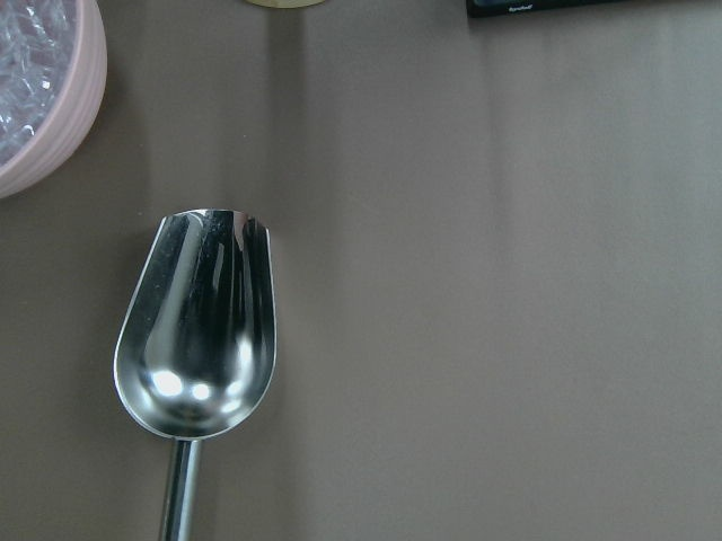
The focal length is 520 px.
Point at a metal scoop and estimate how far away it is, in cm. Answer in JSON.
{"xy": [196, 343], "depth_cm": 33.3}
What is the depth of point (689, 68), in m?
0.369
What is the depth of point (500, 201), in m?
0.365
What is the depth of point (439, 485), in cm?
36.1
